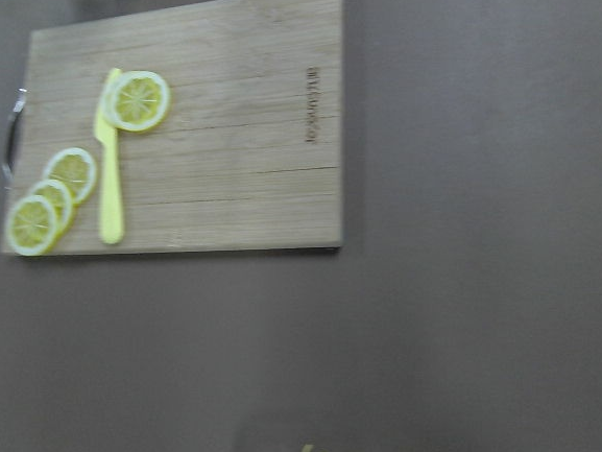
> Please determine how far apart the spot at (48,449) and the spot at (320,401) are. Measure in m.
approximately 0.25 metres
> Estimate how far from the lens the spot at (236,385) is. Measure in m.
approximately 0.40 metres
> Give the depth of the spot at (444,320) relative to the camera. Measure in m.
approximately 0.37 metres
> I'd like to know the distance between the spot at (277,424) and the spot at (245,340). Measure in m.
approximately 0.07 metres
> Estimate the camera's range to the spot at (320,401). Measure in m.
approximately 0.38 metres
